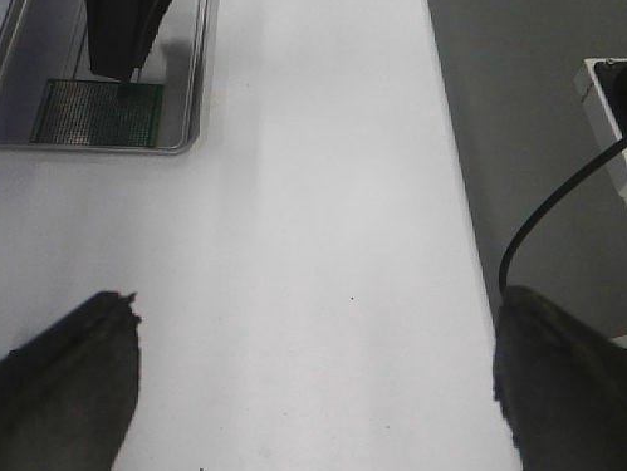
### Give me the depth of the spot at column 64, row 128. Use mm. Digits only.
401

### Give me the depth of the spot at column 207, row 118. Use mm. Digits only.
419

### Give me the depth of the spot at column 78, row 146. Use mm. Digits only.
393

